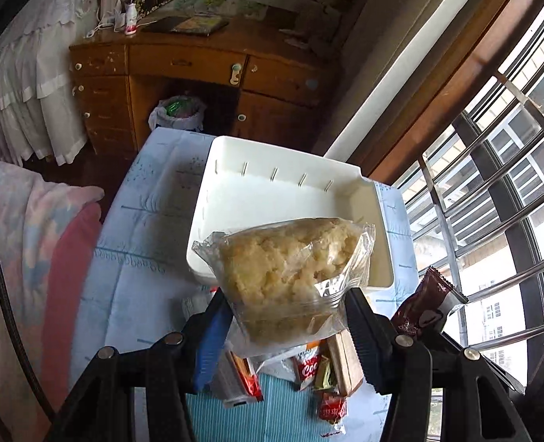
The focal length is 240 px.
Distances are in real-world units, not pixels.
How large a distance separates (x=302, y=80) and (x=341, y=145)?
0.289 meters

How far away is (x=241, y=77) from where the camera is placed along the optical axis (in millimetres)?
780

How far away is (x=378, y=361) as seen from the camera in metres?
0.064

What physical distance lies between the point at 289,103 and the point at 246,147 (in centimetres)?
56.6

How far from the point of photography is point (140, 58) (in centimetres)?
67.9

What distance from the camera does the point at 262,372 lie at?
0.296 metres

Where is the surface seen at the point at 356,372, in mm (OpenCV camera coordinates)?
(130, 236, 309)

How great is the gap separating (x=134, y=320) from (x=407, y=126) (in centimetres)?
79.5

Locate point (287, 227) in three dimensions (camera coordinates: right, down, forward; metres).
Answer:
(0.007, 0.003, 0.103)

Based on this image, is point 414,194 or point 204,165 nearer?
point 204,165

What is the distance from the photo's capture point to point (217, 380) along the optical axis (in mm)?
259

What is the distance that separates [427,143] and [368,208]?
389 millimetres

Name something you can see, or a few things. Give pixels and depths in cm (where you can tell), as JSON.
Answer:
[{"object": "blanket", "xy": [24, 240]}, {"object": "white bin", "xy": [224, 185], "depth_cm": 45.6}, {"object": "wooden desk", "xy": [193, 67], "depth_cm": 73.9}, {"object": "brown packet", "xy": [424, 303]}, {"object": "clear-wrapped yellow crumbly cake", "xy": [287, 272]}]

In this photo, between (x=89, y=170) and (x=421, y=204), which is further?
(x=89, y=170)

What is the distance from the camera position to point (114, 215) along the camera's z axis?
36.7 centimetres

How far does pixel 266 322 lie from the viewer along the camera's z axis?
0.097 meters

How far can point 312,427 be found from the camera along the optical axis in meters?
0.276

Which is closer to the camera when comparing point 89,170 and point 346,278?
point 346,278
